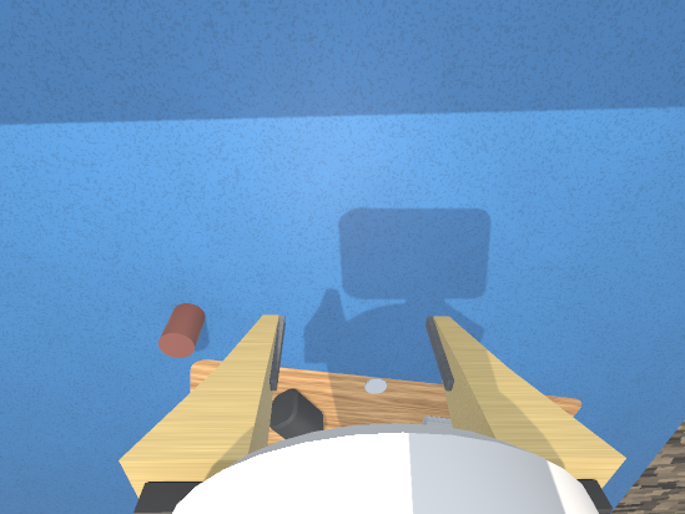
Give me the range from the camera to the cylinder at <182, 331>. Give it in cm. 27 centimetres
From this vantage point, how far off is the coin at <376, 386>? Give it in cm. 35 centimetres
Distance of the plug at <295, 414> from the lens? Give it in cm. 32 centimetres
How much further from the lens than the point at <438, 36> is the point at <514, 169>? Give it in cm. 4 centimetres
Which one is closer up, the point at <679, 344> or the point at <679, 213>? the point at <679, 213>
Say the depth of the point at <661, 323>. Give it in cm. 33 centimetres
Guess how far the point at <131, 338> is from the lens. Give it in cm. 31 centimetres
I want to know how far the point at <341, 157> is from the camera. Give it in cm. 24 centimetres
